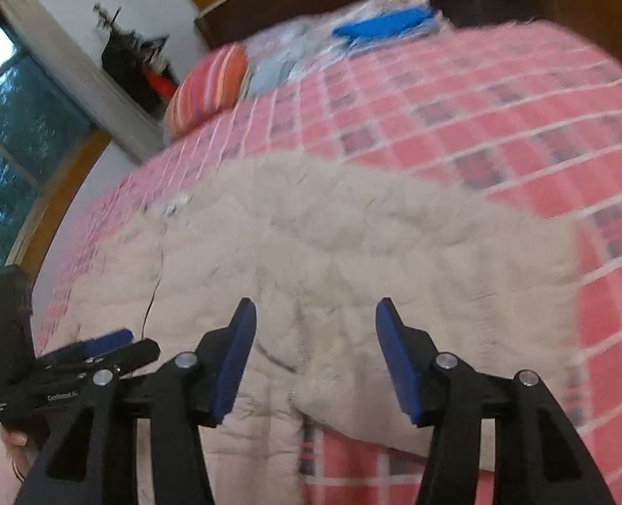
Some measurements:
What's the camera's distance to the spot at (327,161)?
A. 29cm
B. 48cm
A
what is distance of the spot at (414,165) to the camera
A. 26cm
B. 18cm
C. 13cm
A
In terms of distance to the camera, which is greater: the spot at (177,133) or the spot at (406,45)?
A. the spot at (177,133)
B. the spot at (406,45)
A
